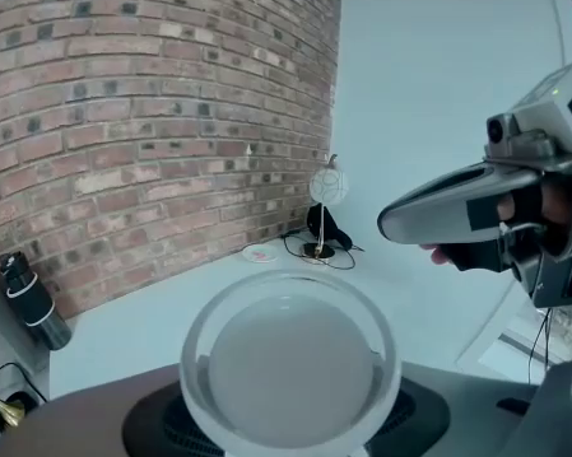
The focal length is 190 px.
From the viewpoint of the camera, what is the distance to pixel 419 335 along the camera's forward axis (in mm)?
422

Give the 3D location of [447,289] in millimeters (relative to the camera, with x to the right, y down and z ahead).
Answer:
(690, 232, 643)

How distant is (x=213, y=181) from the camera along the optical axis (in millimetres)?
616

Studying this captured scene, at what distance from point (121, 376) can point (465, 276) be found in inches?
47.38

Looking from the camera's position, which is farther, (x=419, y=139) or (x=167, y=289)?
(x=419, y=139)

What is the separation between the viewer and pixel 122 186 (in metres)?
0.42

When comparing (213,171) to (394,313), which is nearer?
(394,313)

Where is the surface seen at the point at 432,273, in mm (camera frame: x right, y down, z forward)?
(679, 182, 744)

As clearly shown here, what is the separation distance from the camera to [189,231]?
0.60 metres

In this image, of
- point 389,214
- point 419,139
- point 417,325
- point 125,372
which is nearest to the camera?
point 389,214

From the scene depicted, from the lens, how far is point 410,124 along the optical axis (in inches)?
29.03

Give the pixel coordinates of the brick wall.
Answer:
(136, 105)

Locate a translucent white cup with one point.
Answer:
[292, 379]

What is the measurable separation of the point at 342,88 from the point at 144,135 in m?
0.92

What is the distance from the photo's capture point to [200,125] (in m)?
0.53

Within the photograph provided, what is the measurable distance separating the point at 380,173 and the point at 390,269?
455 millimetres

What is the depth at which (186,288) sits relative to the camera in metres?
0.54

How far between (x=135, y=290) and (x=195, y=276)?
200mm

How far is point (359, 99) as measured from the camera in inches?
33.67
